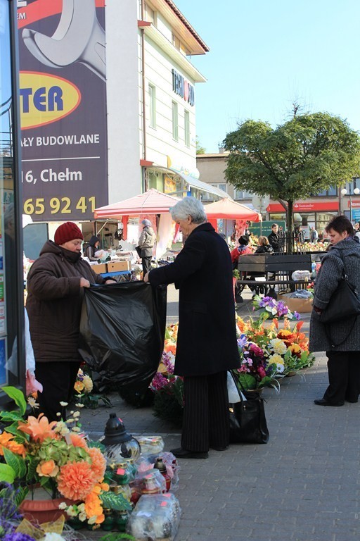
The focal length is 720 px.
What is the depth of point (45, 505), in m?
3.625
